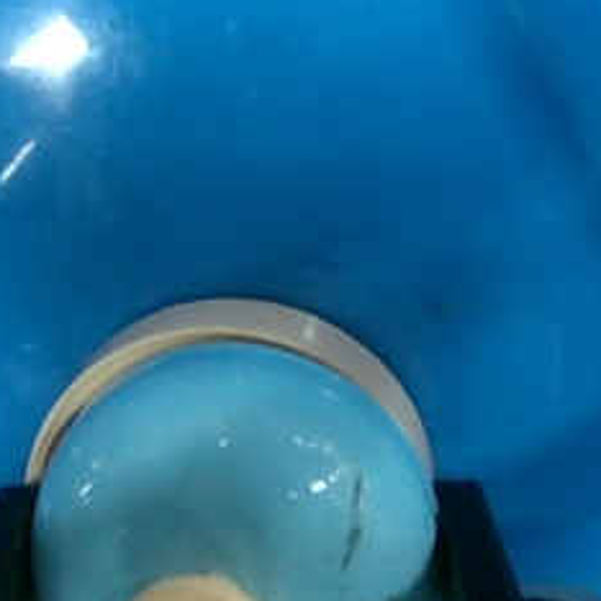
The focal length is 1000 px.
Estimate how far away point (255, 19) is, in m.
0.150
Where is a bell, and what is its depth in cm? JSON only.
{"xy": [235, 558], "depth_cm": 12.7}
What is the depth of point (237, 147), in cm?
15.6
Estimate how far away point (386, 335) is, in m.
0.160
